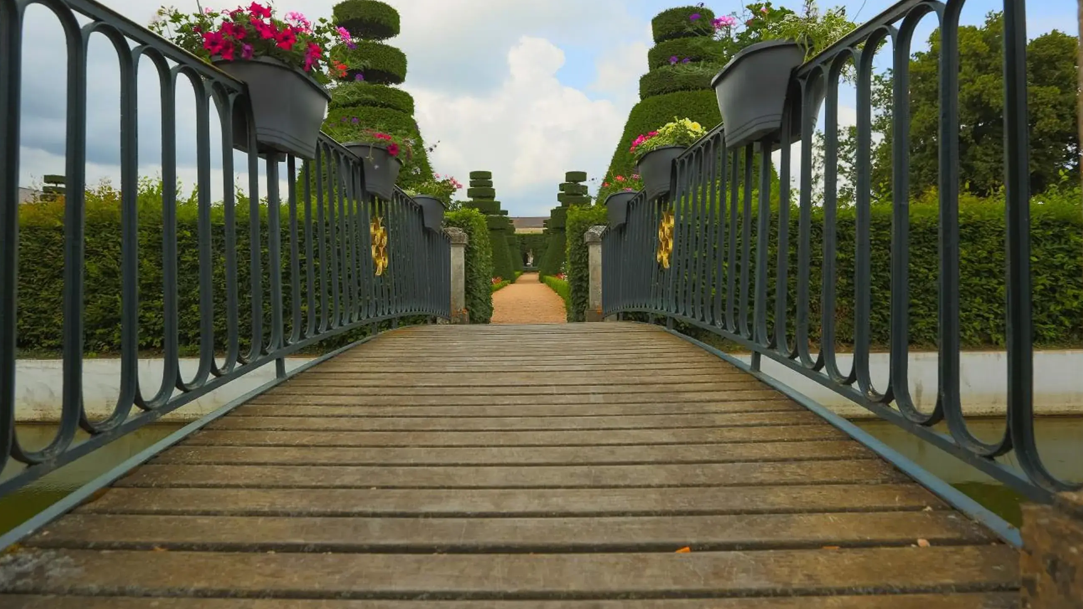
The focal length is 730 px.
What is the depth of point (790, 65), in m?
2.327
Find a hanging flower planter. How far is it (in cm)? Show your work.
Pixel: (277, 106)
Opposite edges: (237, 59), (315, 154)
Size in the image = sqrt((315 - 237)^2 + (154 - 59)^2) = 123 px
Physical size ≈ 40.5 cm
Distance from the camera = focal length * physical size / size in the image = 730 * 40.5 / 123 = 240.4 cm
